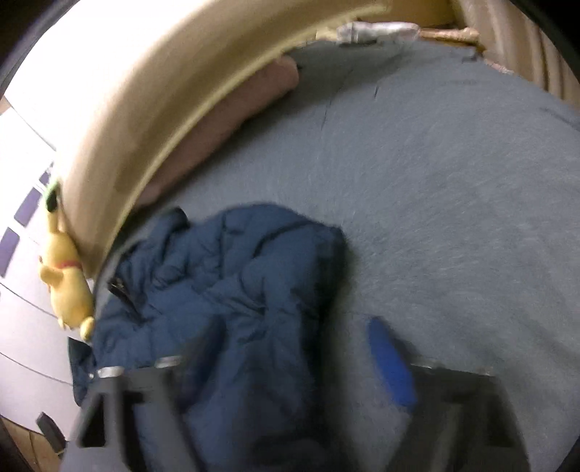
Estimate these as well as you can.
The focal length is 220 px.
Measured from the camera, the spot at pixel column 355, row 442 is 9.4 cm away.
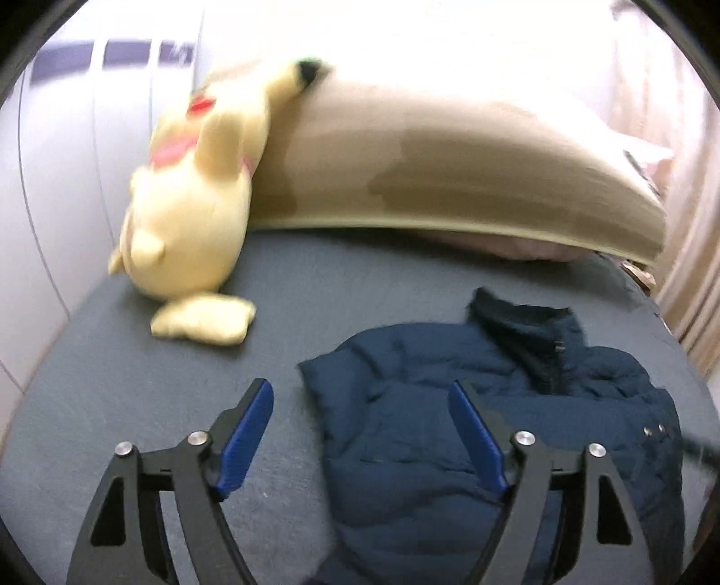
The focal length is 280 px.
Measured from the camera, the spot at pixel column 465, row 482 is 14.2 cm away.
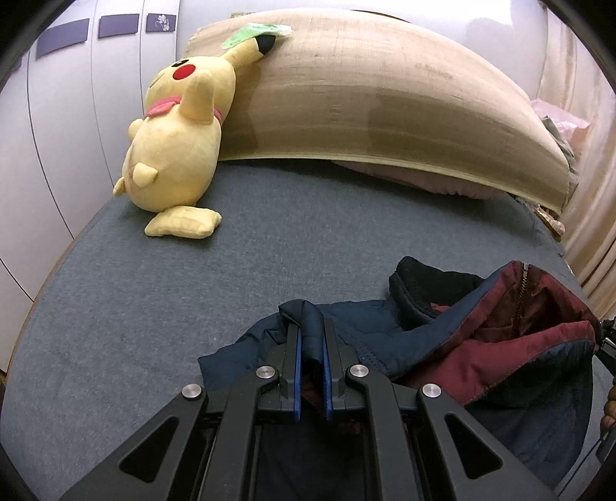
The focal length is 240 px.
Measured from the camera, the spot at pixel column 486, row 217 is 49.0 cm away.
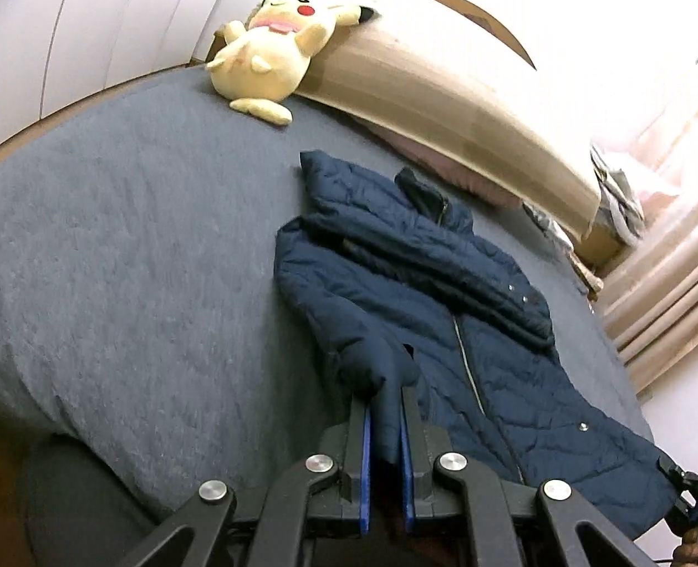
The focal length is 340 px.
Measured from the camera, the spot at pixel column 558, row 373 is 45.1 cm away.
